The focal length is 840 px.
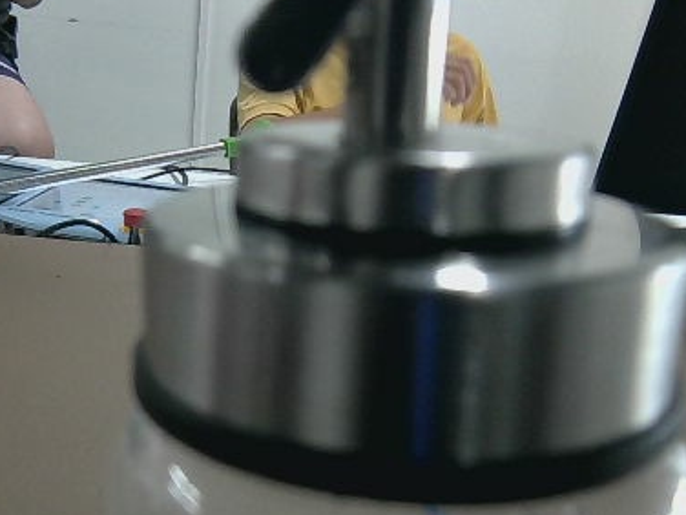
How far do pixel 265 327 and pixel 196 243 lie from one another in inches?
2.37

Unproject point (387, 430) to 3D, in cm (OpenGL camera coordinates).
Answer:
(1.5, -5.9, -28.7)

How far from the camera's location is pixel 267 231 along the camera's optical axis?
0.330 meters

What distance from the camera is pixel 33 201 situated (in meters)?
0.958

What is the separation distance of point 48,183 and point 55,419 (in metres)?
0.637

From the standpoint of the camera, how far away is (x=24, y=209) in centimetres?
92.7

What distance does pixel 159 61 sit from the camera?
2.434 metres

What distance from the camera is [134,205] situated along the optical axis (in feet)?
3.259

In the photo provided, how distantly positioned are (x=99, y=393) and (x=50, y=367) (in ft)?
0.126

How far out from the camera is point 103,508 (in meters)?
0.327

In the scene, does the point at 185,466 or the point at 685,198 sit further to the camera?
the point at 685,198

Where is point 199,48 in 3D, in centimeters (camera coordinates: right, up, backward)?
(-41.0, 59.6, -243.4)

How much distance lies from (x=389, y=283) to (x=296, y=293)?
0.105ft

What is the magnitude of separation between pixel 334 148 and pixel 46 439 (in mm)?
183

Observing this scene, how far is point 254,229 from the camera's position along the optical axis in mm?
335

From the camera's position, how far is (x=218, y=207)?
1.252 ft

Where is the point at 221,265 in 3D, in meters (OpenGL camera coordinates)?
(-0.045, -0.003, -0.310)

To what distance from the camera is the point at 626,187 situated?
2.530ft

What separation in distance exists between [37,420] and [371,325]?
189 mm
